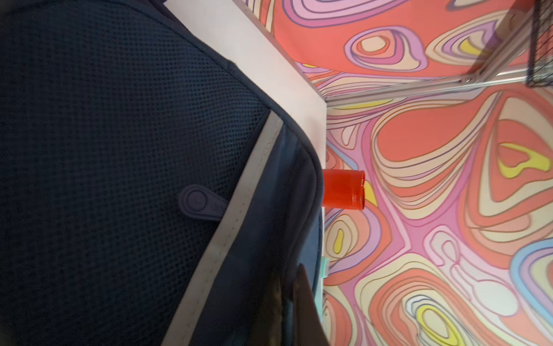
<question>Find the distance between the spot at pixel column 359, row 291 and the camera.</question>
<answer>72.4cm</answer>
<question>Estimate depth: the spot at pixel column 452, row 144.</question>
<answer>60.3cm</answer>
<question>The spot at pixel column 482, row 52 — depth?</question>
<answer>48.4cm</answer>
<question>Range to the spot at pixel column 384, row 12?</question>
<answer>37.6cm</answer>
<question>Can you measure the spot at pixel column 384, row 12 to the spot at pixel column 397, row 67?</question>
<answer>22.7cm</answer>
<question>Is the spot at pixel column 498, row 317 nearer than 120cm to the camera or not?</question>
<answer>Yes</answer>
